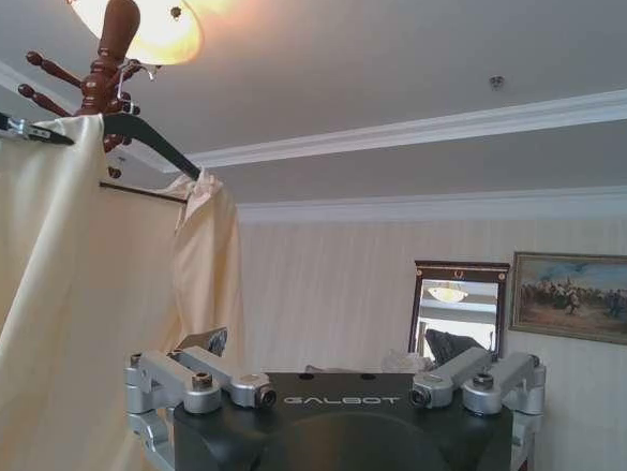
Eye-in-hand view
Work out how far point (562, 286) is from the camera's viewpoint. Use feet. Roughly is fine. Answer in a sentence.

From the viewpoint of this photo, point (562, 286) is 10 feet away.

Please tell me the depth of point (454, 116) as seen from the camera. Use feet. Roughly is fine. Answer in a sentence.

The distance from the camera to point (454, 116) is 9 feet.

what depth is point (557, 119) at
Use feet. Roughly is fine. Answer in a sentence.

Along the camera's viewing axis, point (557, 119) is 8 feet out.

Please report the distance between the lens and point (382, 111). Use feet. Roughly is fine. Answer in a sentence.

The depth of point (382, 111) is 9 feet.

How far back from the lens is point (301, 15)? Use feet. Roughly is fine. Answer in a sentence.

Measured from the camera, point (301, 15) is 7 feet away.

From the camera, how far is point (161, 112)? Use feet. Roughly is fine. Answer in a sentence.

The distance between the lens and point (161, 112) is 11 feet.

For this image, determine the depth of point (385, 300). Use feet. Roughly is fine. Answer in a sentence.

Point (385, 300) is at a depth of 12 feet.

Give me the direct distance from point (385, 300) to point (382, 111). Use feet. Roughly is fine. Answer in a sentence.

The segment joining point (385, 300) and point (382, 111) has a length of 6 feet.

